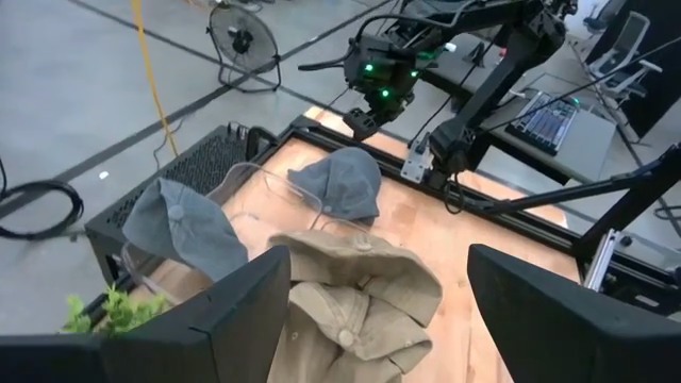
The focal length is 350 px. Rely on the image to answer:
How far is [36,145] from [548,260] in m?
2.312

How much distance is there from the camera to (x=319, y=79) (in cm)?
320.3

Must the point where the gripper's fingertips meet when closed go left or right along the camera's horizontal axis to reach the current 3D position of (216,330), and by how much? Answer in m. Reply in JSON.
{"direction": "left", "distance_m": 0.032}

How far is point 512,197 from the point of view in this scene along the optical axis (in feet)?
2.924

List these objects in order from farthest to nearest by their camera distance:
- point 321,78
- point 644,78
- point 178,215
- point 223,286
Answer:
point 644,78 > point 321,78 > point 178,215 > point 223,286

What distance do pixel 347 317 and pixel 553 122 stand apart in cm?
107.4

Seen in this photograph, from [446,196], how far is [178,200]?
23.72 inches

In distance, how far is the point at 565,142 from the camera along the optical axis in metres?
1.063

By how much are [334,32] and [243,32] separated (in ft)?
6.963

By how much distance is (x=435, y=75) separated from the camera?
1.065 meters

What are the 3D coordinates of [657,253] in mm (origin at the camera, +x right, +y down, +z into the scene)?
(2210, 413, 2399)

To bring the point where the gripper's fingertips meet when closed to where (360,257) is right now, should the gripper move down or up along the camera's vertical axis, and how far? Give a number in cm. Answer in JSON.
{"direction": "down", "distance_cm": 5.3}

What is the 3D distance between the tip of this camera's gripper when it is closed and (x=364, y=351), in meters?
0.288

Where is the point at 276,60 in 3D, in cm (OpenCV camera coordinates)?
(-51.8, -104.2, 264.9)

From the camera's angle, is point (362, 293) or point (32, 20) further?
point (32, 20)

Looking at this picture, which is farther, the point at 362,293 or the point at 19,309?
the point at 19,309

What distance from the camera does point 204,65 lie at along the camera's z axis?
284.9 centimetres

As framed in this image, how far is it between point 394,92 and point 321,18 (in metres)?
4.582

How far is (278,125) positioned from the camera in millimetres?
2469

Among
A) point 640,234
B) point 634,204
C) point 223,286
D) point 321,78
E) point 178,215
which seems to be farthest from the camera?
point 321,78

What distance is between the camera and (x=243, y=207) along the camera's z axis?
64.8cm

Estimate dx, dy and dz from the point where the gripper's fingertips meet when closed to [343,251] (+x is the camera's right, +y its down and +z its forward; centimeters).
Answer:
(-1.0, 4.3, 27.3)

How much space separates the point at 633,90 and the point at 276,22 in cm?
412.8

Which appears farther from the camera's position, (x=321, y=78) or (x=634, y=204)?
(x=321, y=78)

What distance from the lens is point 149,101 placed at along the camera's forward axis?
229.2 cm

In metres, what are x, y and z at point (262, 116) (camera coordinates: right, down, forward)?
(-0.588, -0.571, 2.500)

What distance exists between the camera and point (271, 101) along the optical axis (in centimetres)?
269.0
